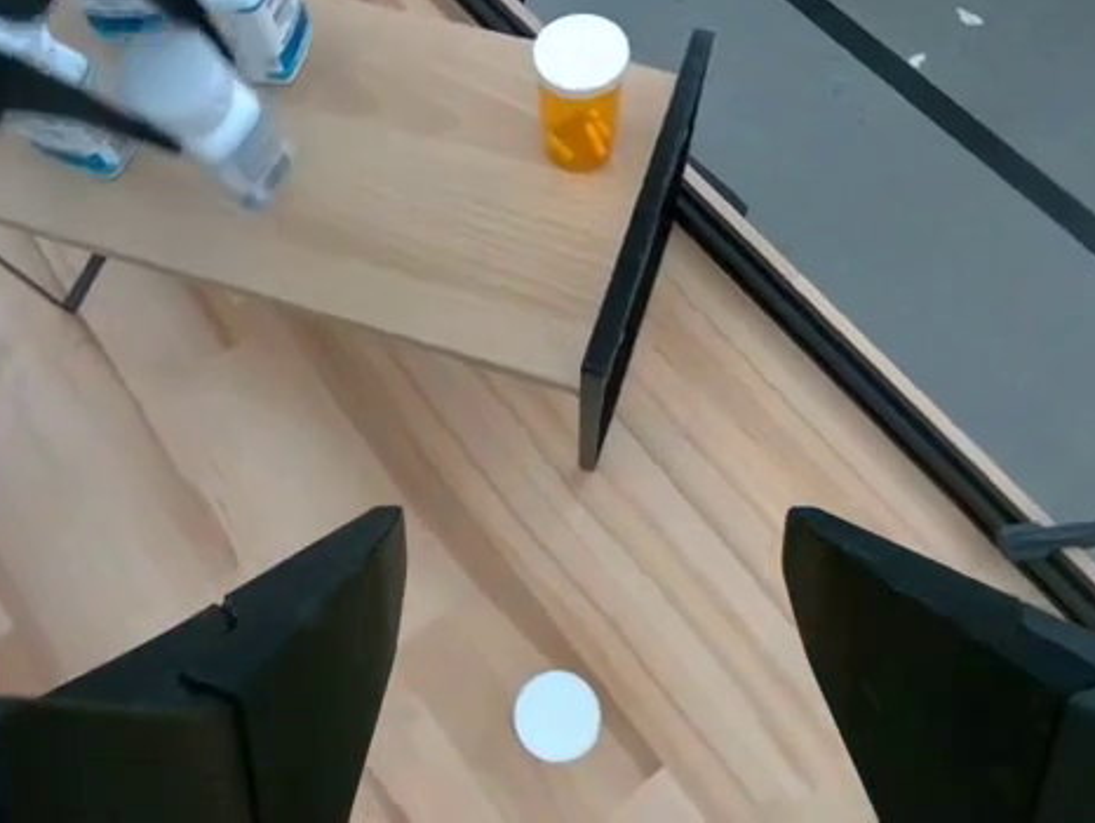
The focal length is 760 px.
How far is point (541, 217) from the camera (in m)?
0.400
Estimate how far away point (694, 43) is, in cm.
39.2
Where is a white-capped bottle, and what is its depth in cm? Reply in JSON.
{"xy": [186, 92], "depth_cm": 28.3}
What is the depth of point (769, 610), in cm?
47.2
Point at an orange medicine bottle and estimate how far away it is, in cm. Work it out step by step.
Pixel: (581, 50)
Opposite edges: (541, 92), (621, 92)
Size in pixels = 621 − 541 = 80 px
Physical size ≈ 3.8 cm
Depth = focal length × physical size ÷ size in pixels = 760 × 3.8 ÷ 80 = 36.1 cm
